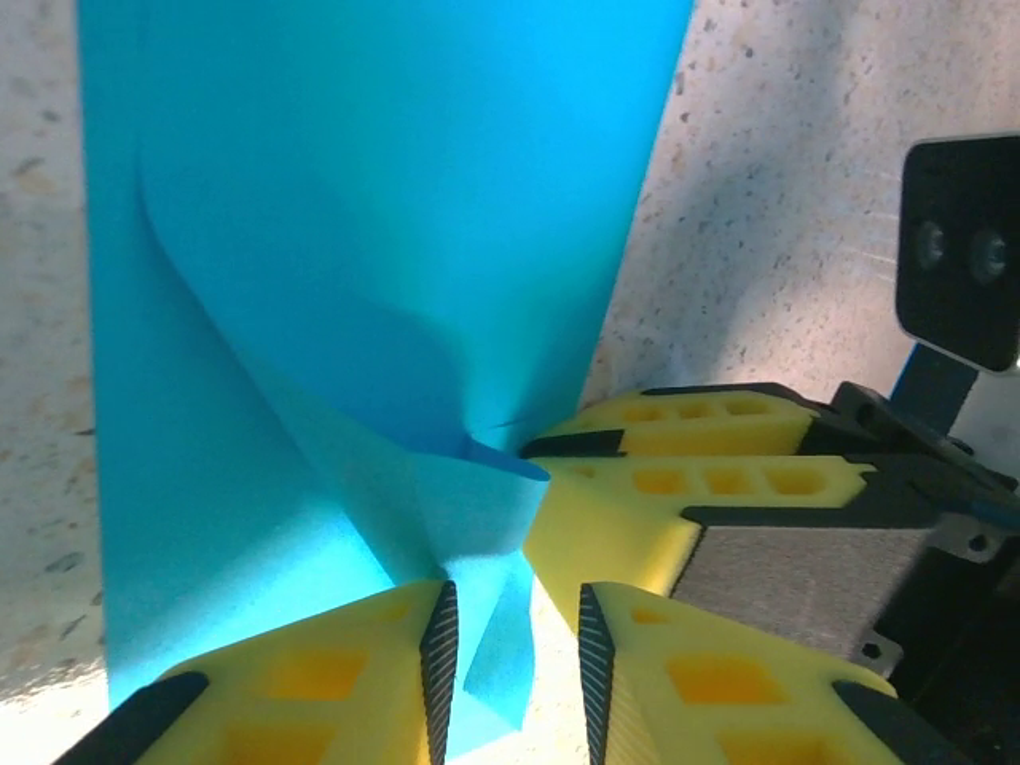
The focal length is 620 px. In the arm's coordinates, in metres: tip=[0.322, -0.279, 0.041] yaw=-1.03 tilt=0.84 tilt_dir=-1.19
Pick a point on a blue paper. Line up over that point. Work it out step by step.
Blue paper: pixel (362, 203)
Going straight down, the gripper lands at: (426, 538)
Error right in the image: about 0.004 m
Error up in the image: about 0.055 m
Image right, in the arm's axes = (cos(yaw), sin(yaw)) = (cos(-1.03), sin(-1.03)) = (0.515, -0.857)
Image up, in the arm's axes = (-sin(yaw), cos(yaw)) = (0.857, 0.515)
Move = error right * image right + error up * image up = 0.004 * (0.515, -0.857) + 0.055 * (0.857, 0.515) = (0.049, 0.025) m
Target = tip + move = (0.322, -0.279) + (0.049, 0.025) = (0.371, -0.254) m
Distance to move = sqrt(0.049^2 + 0.025^2) = 0.055 m
Lined up before the move (within 0.02 m)? 0.055 >= 0.02, so no
